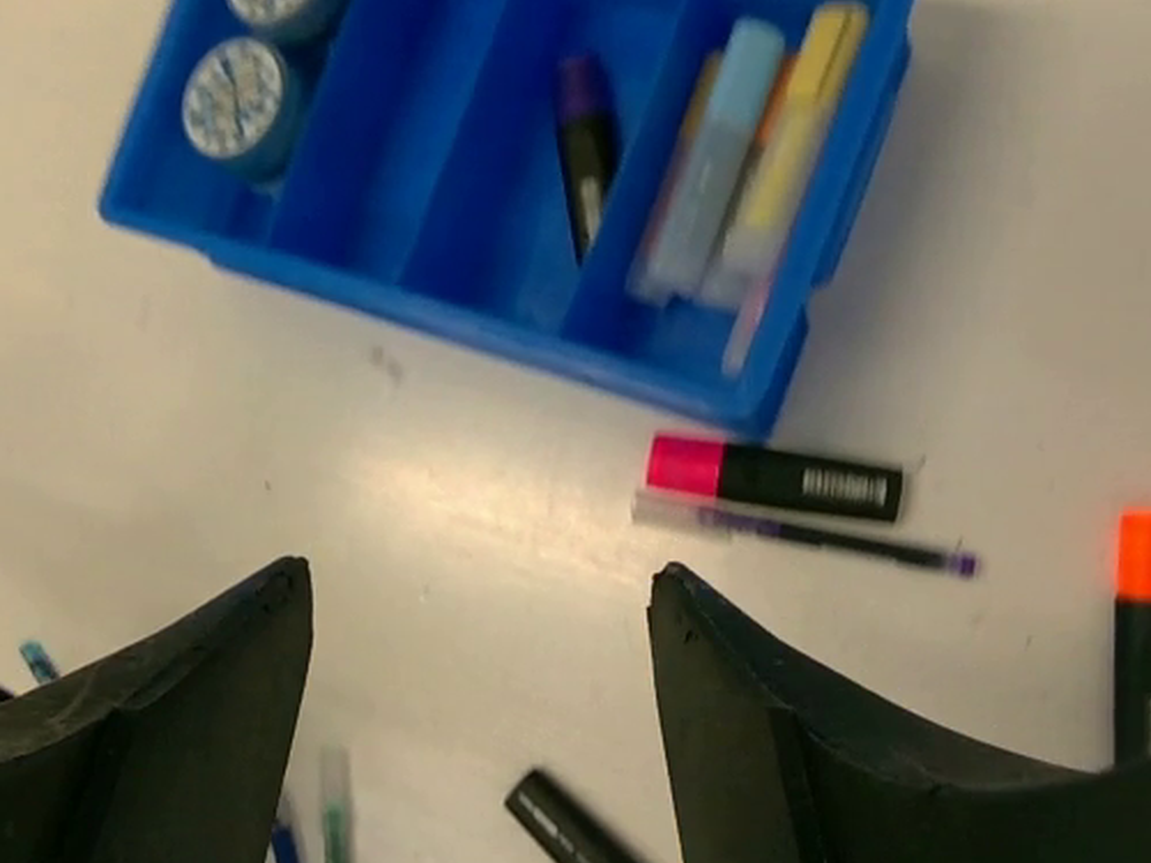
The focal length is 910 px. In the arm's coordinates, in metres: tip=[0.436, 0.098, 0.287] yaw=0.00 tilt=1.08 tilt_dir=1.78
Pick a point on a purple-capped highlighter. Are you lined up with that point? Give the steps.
Purple-capped highlighter: at (581, 95)
Spot straight below the gripper: (736, 605)
Gap right in the image ≈ -0.058 m
Gap up in the image ≈ 0.240 m
Image right, in the arm's axes = (cos(yaw), sin(yaw)) = (cos(0.00), sin(0.00)) = (1.000, 0.000)
Image up, in the arm's axes = (-sin(yaw), cos(yaw)) = (0.000, 1.000)
Move = gap right · image right + gap up · image up = -0.058 · (1.000, 0.000) + 0.240 · (0.000, 1.000) = (-0.058, 0.240) m
Target = tip + move = (0.436, 0.098) + (-0.058, 0.240) = (0.378, 0.338) m
Length of the move = √((-0.058)² + 0.240²) = 0.247 m
Lined up (within 0.02 m)? 0.247 ≥ 0.02, so no
